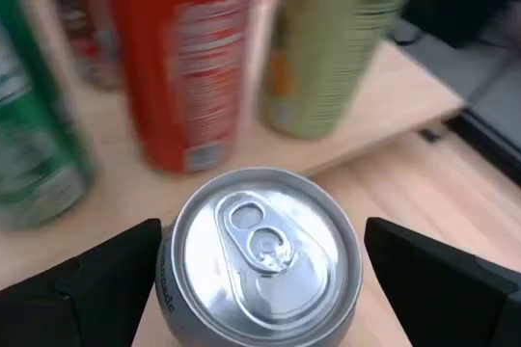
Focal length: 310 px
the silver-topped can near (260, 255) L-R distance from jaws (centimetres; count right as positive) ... -0.4
